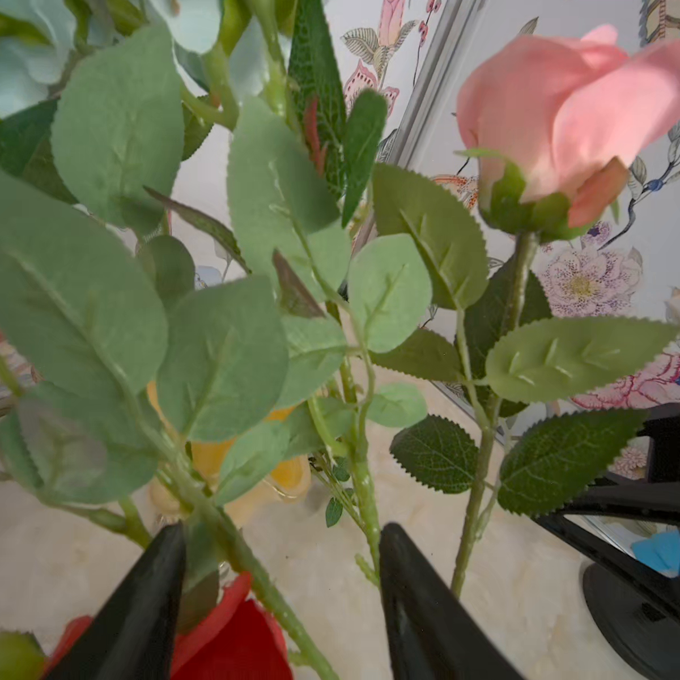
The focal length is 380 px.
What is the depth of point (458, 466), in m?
0.16
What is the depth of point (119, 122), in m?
0.09
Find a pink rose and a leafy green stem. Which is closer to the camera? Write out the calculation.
Pink rose: at (566, 105), depth: about 11.2 cm
Leafy green stem: at (513, 313), depth: about 13.6 cm
Comparison: 11.2 < 13.6
Closer: pink rose
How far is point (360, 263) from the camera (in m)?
0.12
